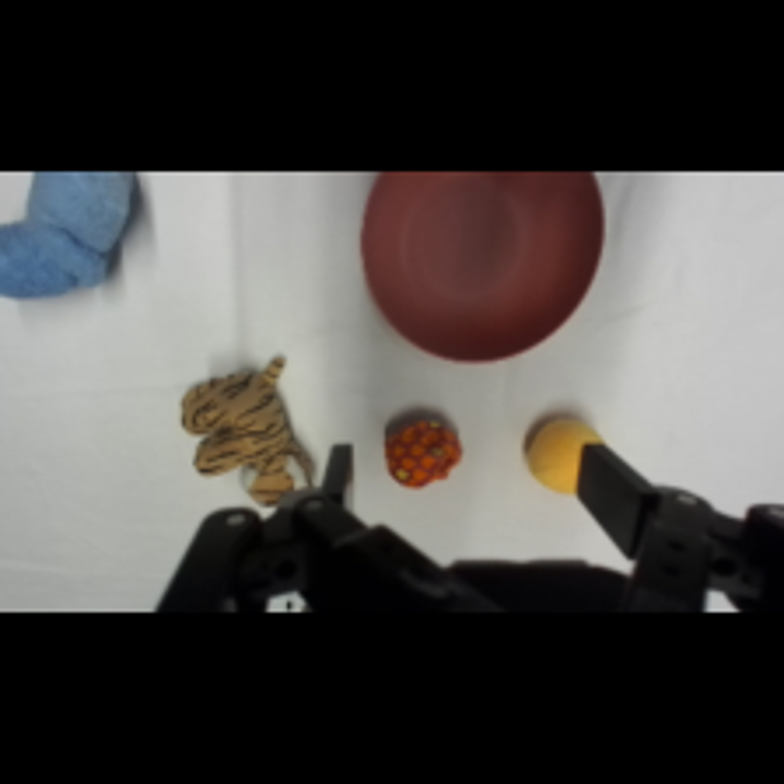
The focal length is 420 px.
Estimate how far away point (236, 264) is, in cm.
37.3
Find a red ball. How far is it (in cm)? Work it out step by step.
Pixel: (421, 449)
Edge pixels: (390, 471), (456, 438)
Span in the image = sqrt((456 - 390)^2 + (471 - 438)^2) = 74 px
Physical span: about 6.6 cm
Distance = focal length * physical span / span in the image = 420 * 6.6 / 74 = 37.5 cm
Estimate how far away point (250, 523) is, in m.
0.101
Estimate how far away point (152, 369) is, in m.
0.403
